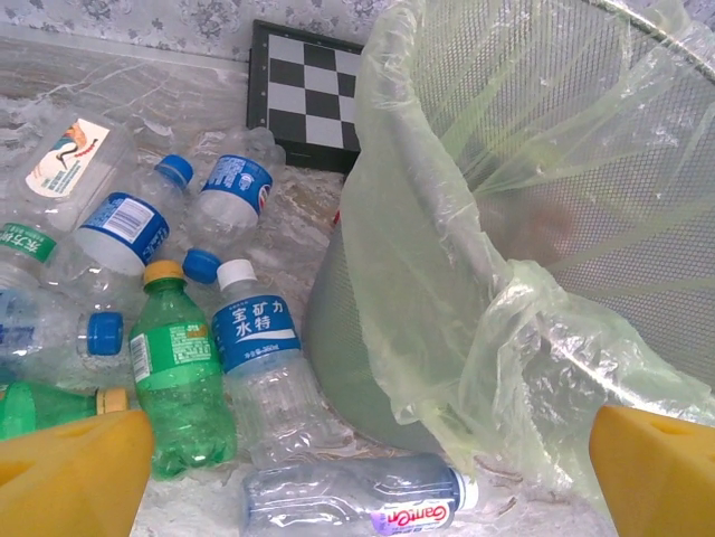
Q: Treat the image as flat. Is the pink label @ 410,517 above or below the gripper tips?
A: Below
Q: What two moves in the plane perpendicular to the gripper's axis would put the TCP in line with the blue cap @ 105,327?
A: Left by 7.5 inches, down by 4.0 inches
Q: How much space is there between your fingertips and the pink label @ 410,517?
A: Approximately 10.5 inches
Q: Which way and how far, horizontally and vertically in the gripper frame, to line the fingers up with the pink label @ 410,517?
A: Right by 1.2 inches, down by 8.9 inches
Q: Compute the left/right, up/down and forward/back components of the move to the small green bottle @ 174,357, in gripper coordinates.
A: Left by 5.3 inches, down by 4.5 inches, forward by 6.9 inches
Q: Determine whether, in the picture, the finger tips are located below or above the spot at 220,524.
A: Above
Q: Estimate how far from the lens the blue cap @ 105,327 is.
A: Approximately 12.4 inches
